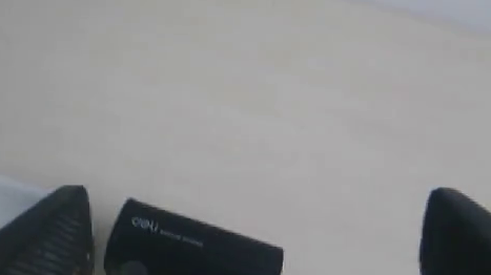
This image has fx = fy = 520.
Check whether the black barcode scanner @ (195, 263) sits less than 0.4 metres away from the jaw tips. -> yes
